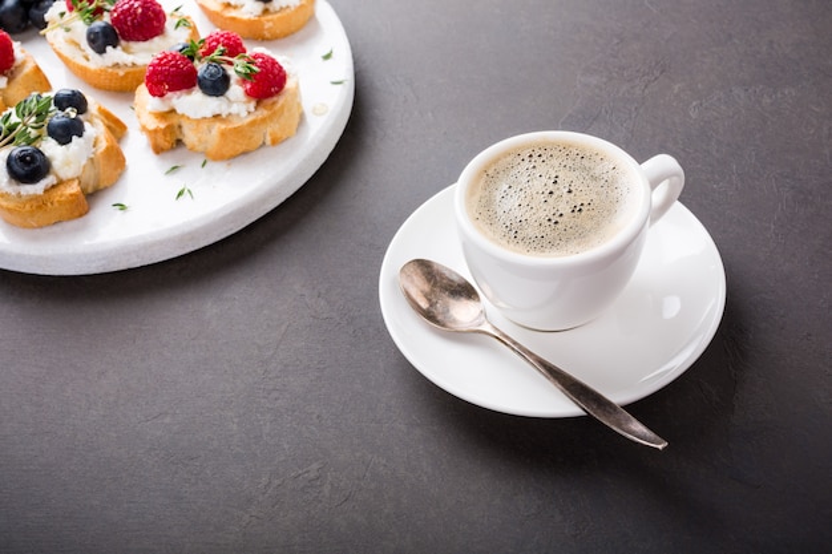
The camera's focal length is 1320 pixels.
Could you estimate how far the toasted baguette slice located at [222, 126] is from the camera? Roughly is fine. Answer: ~64 centimetres
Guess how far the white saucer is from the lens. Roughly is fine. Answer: ~53 centimetres
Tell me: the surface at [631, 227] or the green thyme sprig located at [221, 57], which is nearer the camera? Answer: the surface at [631, 227]
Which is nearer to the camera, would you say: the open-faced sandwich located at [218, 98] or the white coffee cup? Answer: the white coffee cup
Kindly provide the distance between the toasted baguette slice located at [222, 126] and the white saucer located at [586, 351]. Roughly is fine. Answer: ~22 centimetres
